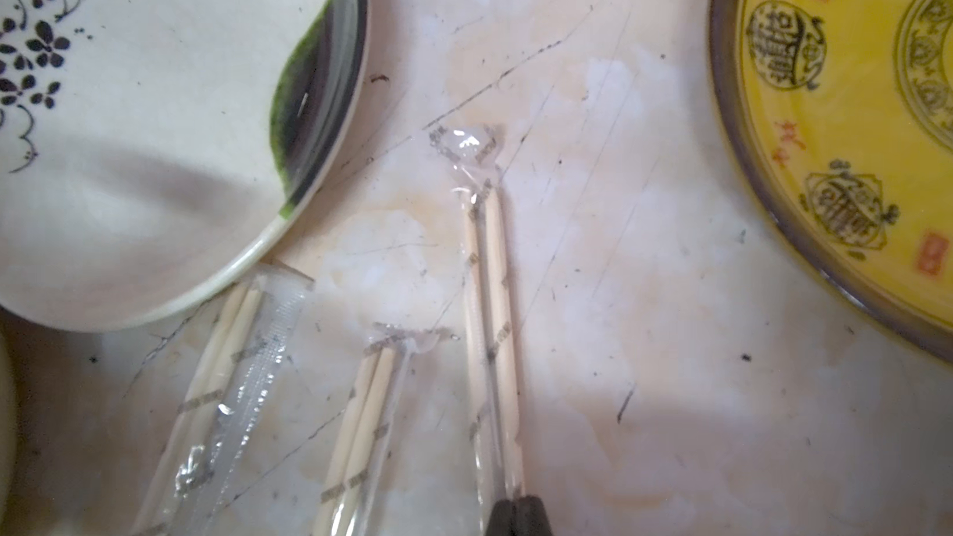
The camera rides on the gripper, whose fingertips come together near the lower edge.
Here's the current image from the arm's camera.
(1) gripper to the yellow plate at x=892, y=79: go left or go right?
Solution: Going by the photo, right.
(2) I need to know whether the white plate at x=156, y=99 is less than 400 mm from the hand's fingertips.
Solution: Yes.
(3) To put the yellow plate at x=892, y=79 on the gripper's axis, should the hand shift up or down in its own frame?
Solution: It's up in the gripper's frame.
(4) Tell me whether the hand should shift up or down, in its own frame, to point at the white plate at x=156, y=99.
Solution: It's up in the gripper's frame.
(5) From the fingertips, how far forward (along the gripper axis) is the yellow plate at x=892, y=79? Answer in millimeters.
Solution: Around 56 mm forward.
